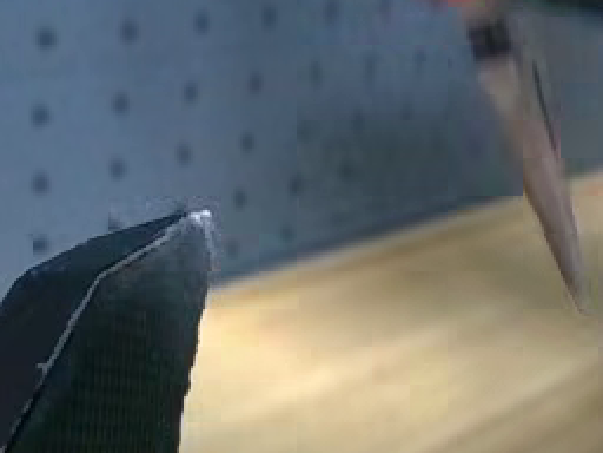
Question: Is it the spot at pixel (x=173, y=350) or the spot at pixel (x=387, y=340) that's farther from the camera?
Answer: The spot at pixel (x=387, y=340)

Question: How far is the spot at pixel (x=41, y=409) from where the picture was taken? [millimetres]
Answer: 70 mm

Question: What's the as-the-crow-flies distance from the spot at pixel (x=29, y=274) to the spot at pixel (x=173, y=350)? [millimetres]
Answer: 18 mm

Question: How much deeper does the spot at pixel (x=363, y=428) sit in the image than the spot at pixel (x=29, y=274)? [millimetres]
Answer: 235 mm

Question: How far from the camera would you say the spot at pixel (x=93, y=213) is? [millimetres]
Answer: 345 mm

